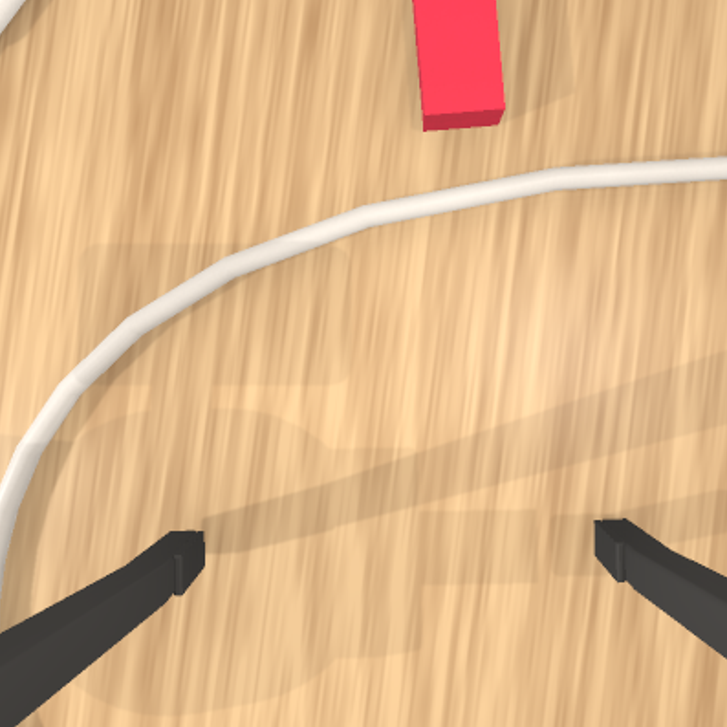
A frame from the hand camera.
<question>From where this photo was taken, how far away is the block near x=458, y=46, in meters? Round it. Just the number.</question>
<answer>0.13</answer>
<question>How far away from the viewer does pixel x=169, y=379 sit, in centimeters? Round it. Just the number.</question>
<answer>15</answer>
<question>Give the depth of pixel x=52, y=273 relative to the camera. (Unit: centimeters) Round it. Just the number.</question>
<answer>15</answer>
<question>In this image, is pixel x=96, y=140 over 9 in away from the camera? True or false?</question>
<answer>False.</answer>
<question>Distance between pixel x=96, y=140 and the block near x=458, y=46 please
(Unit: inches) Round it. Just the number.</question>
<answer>4</answer>
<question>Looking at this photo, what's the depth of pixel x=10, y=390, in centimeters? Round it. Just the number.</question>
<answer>15</answer>
